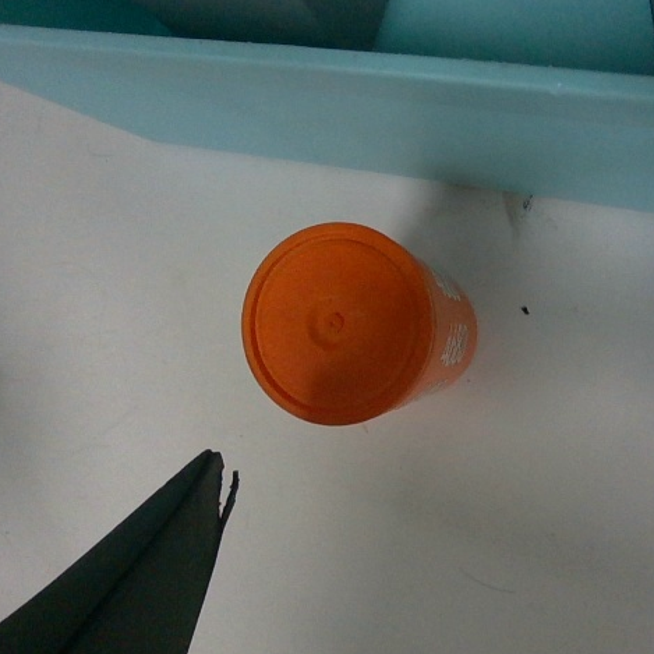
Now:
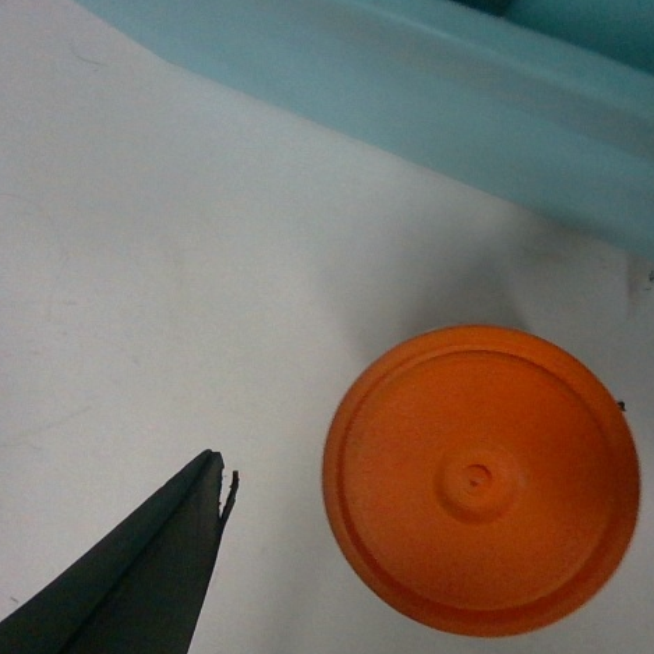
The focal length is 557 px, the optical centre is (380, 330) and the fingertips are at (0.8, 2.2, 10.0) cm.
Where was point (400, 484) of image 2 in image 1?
[289, 336]
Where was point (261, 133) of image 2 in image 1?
[227, 174]
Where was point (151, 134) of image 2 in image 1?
[150, 195]
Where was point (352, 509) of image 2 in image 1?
[265, 362]
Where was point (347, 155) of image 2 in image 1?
[289, 174]
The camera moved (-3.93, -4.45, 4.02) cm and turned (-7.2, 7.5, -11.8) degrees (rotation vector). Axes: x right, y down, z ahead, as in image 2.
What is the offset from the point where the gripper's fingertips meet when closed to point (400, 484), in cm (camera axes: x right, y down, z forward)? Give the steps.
Same point in image 1: (289, 336)
Lens distortion: small
Corrected for the turn = (289, 336) rotated by (7.2, -7.5, 11.8) degrees = (219, 238)
Shift in y = 238 − 484 = -246 px
Pixels from centre = 238 − 330 = -92 px
Depth = (focal length × move down − pixels from centre × move ahead) / shift = (557 × (-4.45) − (-92) × 4.02) / (-246) = (-2478.65 − (-369.84)) / (-246) = -2108.81 / (-246) = 8.6 cm
Right of the camera = (x − centre x) × depth / focal length = (400 − 380) × 8.6 / 557 = 0.3 cm
Down from the camera = (y − centre y) × depth / focal length = (484 − 330) × 8.6 / 557 = 2.4 cm
From the fingertips = (right, down, depth) − fingertips = (0.3, 2.4, 8.6) − (0.8, 2.2, 10.0) = (-0.5, 0.2, -1.4) cm
Between the fingers? yes
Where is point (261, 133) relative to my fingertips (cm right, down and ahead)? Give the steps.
Same point in image 1: (227, 174)
Lens distortion: small
Corrected for the turn = (227, 174) rotated by (7.2, -7.5, 11.8) degrees = (183, 48)
Shift in y = 48 − 133 = -85 px
Pixels from centre = 48 − 330 = -282 px
Depth = (focal length × move down − pixels from centre × move ahead) / shift = (557 × (-4.45) − (-282) × 4.02) / (-85) = (-2478.65 − (-1133.64)) / (-85) = -1345.01 / (-85) = 15.8 cm
Right of the camera = (x − centre x) × depth / focal length = (261 − 380) × 15.8 / 557 = -3.4 cm
Down from the camera = (y − centre y) × depth / focal length = (133 − 330) × 15.8 / 557 = -5.6 cm
From the fingertips = (right, down, depth) − fingertips = (-3.4, -5.6, 15.8) − (0.8, 2.2, 10.0) = (-4.2, -7.8, 5.8) cm
Between the fingers? no
